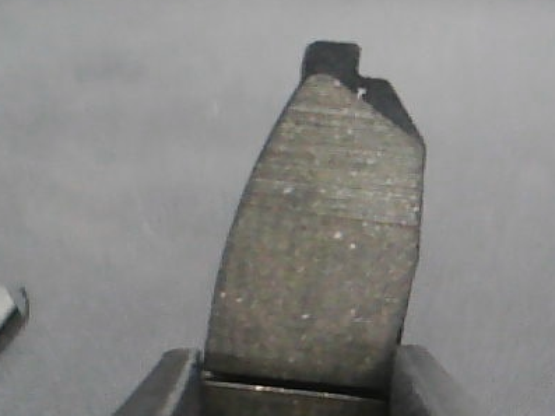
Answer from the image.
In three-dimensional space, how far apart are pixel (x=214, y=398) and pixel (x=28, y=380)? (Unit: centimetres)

30.8

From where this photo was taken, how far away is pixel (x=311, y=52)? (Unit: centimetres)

13.3

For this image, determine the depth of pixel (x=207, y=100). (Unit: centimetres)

60.0

